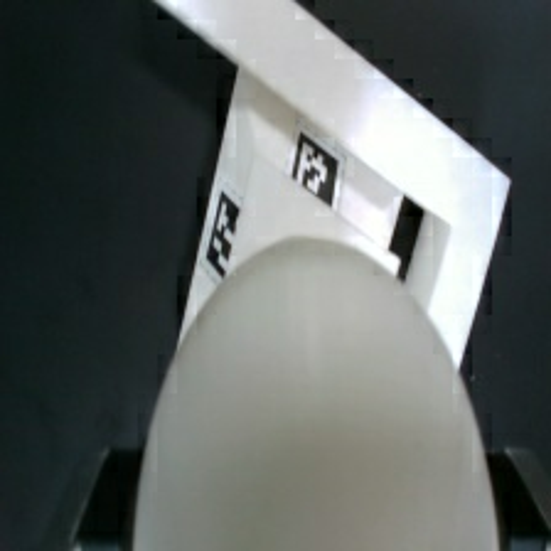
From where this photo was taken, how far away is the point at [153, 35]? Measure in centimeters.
18.3 centimeters.
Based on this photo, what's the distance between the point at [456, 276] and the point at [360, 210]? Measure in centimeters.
4.5 centimeters.
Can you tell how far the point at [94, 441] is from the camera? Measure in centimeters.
20.6 centimeters.
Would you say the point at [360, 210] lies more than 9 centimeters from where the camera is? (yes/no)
Yes.
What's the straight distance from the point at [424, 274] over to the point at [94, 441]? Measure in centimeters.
17.5 centimeters.
